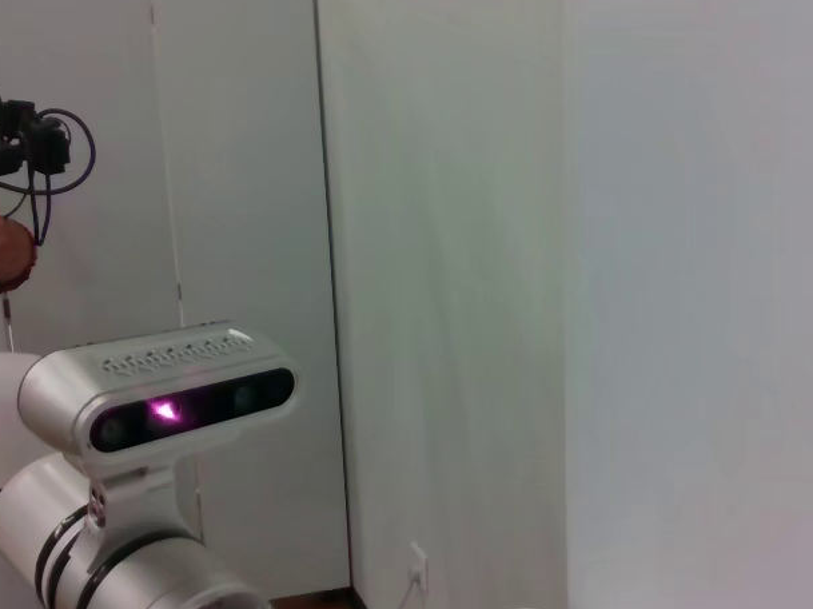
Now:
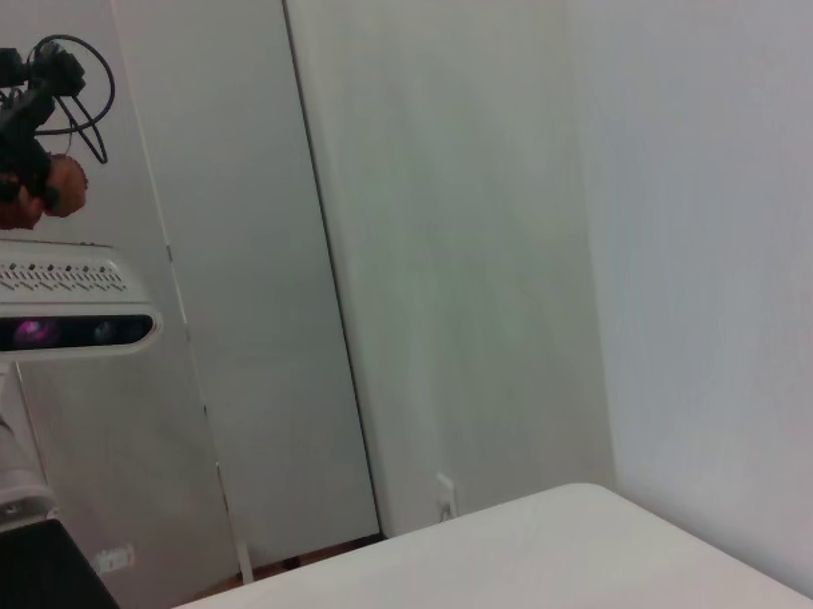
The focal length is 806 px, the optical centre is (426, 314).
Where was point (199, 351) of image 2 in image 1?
hidden
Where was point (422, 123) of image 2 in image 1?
[434, 210]
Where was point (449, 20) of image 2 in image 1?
[469, 124]
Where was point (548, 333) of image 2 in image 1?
[529, 433]
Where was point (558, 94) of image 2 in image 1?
[561, 217]
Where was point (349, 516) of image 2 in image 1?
[321, 566]
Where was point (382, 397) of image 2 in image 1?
[367, 456]
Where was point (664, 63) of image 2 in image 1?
[645, 252]
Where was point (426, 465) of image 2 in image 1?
[402, 531]
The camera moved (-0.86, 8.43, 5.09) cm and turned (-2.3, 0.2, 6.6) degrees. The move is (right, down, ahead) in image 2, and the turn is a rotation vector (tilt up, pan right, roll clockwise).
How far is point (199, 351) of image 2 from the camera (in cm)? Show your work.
Same point in image 1: hidden, so can't triangulate
Depth ~ 205.2 cm
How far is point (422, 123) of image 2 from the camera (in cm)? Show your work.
Same point in image 1: (434, 210)
Lens distortion: small
With the camera's turn undone = (434, 210) rotated by (2.3, -0.2, -6.6) degrees = (417, 177)
Disparity in y = 177 - 123 = 54 px
Pixels from centre = 177 - 314 = -137 px
Depth = (focal length * move down - pixels from centre * move ahead) / disparity = (806 * 8.43 - (-137) * 5.09) / 54 = (6794.58 - (-697.33)) / 54 = 7491.91 / 54 = 138.7 cm
